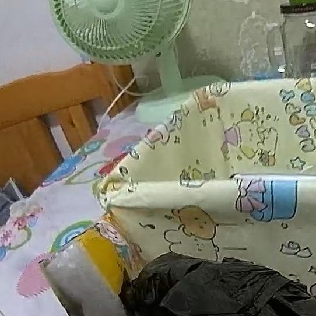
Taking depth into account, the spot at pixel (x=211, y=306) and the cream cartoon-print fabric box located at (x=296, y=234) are 2.9in apart.
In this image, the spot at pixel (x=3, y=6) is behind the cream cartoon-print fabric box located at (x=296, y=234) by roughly 26.1in.
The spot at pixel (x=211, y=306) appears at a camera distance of 3.8in.
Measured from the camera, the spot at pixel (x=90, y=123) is 33.8in away.
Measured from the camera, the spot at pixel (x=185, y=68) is 28.3in away.
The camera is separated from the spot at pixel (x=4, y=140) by 39.7in.
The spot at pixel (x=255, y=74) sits 26.0in from the camera.
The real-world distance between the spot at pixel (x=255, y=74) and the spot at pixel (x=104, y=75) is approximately 12.2in.
